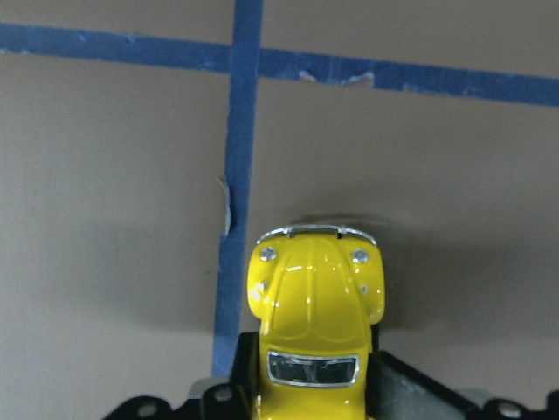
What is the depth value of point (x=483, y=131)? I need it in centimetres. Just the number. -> 15.1
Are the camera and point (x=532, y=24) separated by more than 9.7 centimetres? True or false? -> true
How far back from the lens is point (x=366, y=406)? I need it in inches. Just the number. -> 5.6
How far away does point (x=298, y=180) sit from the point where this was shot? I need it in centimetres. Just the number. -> 15.4
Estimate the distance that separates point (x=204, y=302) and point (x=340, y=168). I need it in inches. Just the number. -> 3.0
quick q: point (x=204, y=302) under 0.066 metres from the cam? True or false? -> false
